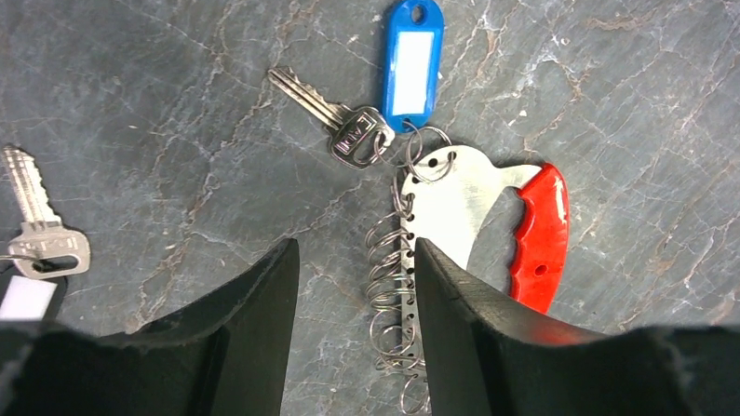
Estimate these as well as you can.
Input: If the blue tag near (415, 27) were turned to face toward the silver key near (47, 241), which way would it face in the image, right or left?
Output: Left.
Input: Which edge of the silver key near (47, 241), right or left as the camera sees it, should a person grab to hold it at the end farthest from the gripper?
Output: Left.
